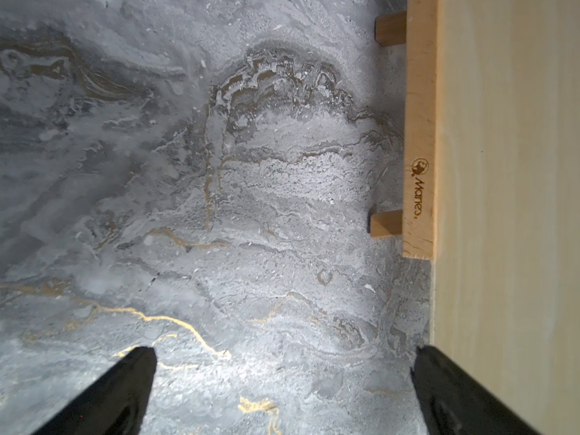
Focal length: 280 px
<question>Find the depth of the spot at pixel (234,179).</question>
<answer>The spot at pixel (234,179) is at a depth of 17.2 centimetres.</answer>
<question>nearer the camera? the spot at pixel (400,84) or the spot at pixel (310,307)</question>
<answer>In this photo, of the spot at pixel (400,84) and the spot at pixel (310,307), the one closer to the camera is the spot at pixel (310,307).</answer>
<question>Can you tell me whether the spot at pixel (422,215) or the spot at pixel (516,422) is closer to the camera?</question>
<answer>Of the spot at pixel (422,215) and the spot at pixel (516,422), the one in front from the camera's view is the spot at pixel (516,422).</answer>
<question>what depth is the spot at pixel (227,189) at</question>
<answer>The camera depth at the spot at pixel (227,189) is 17.0 centimetres.</answer>
